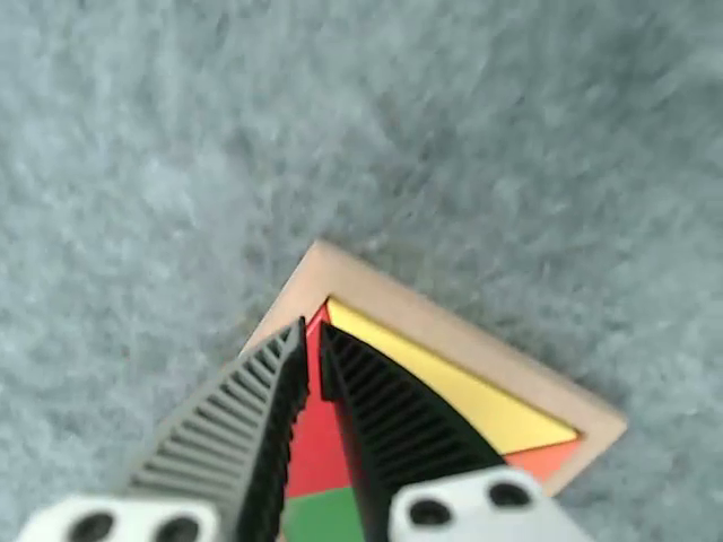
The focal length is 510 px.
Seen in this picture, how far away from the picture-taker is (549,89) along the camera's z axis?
0.130 metres

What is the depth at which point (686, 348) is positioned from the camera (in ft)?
0.551

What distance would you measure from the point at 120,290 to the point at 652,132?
0.152 m

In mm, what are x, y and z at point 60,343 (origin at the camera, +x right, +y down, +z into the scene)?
(-88, 21, 150)

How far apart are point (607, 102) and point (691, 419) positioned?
121 mm

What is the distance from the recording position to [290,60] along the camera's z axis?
0.122 metres

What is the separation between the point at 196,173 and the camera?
0.132m

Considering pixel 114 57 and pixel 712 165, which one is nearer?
pixel 114 57

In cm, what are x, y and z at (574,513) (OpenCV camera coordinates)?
(8.3, 9.3, 19.9)

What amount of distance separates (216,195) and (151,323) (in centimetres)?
4.4

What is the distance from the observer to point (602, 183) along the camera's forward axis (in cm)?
14.1

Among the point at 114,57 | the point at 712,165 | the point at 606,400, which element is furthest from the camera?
the point at 606,400

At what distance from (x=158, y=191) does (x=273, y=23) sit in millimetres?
51

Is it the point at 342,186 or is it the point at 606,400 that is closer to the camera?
the point at 342,186

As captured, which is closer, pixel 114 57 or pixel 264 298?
pixel 114 57

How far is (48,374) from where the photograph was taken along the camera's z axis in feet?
0.506

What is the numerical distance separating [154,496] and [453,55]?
11.3 cm

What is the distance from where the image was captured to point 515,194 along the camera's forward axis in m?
0.141

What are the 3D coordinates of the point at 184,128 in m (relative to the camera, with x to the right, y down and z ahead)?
(-0.044, -0.036, 0.127)

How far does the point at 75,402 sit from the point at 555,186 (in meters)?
0.157

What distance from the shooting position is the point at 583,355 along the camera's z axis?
0.166 meters

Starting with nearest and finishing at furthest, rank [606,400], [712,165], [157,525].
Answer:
[157,525]
[712,165]
[606,400]

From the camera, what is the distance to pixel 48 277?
0.463 ft
